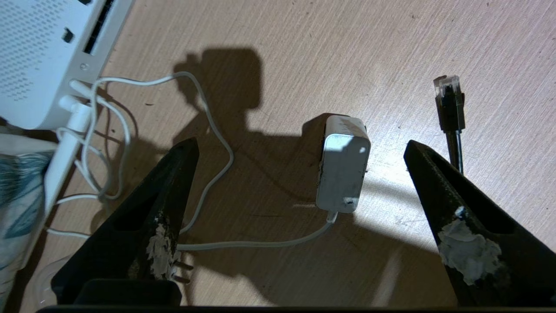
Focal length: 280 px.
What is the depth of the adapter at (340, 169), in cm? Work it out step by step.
Physical span ≈ 2.8 cm
Endpoints: (319, 166), (365, 173)
Span in the image = sqrt((365 - 319)^2 + (173 - 166)^2) = 47 px
Distance = focal length * physical span / span in the image = 280 * 2.8 / 47 = 16.7 cm
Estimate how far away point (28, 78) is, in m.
0.229
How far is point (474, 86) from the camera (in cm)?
21.5
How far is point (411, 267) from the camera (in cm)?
23.2
